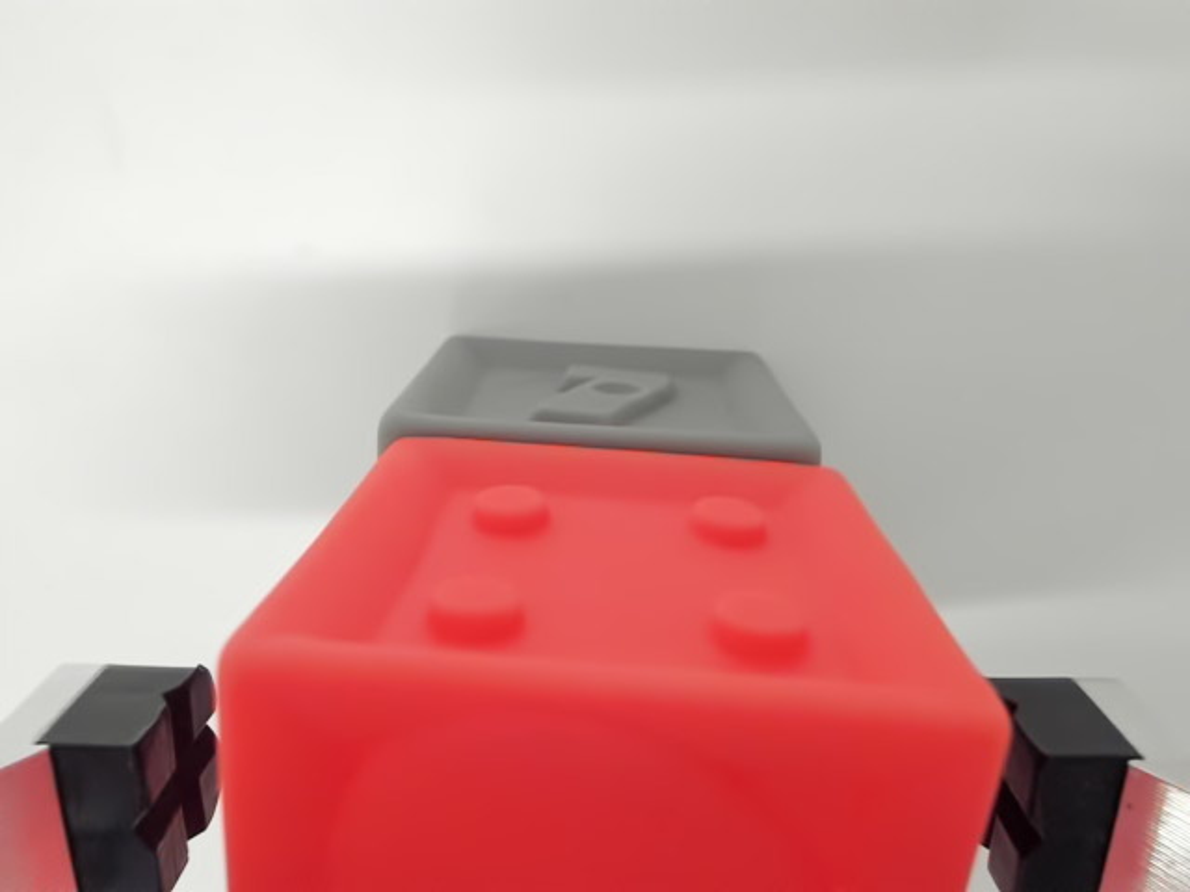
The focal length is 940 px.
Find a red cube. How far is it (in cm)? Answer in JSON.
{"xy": [547, 668], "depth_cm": 6.5}
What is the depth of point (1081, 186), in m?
0.156
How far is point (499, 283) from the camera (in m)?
0.162
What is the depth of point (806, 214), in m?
0.158
